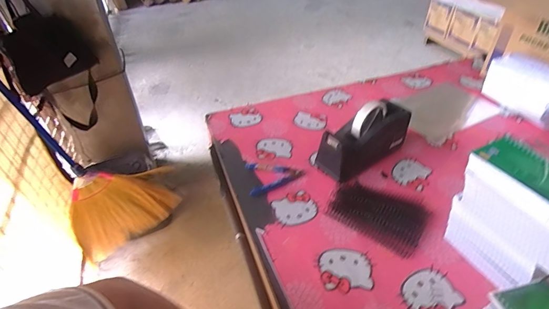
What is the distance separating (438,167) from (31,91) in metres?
1.38

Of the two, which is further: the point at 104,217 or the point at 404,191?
the point at 104,217

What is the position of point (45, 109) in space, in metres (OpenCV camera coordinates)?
(-0.968, -0.190, 1.401)

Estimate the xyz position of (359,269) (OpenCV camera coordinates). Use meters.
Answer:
(0.134, 0.181, 0.522)

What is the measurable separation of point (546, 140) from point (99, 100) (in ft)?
5.22

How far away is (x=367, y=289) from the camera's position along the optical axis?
49.8cm

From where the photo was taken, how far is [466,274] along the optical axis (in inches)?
20.14

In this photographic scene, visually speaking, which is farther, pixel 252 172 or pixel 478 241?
pixel 252 172

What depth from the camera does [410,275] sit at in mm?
513

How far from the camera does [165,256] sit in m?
1.60

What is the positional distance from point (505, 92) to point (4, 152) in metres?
1.39

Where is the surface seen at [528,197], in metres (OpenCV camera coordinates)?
(0.321, 0.055, 0.418)

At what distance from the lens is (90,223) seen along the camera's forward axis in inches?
54.67

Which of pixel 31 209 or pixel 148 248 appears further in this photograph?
pixel 148 248

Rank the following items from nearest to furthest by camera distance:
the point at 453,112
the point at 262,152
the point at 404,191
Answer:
the point at 404,191 < the point at 262,152 < the point at 453,112

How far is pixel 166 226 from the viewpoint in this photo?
5.620ft

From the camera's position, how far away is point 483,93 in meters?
0.89

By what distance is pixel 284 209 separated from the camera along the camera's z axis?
61.5 centimetres

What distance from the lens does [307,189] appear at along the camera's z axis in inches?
25.76

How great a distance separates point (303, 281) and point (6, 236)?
0.83 metres

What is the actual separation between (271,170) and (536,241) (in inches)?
17.29

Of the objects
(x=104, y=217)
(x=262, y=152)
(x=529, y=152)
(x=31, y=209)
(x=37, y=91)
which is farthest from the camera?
(x=104, y=217)

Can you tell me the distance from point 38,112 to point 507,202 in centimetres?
157.1
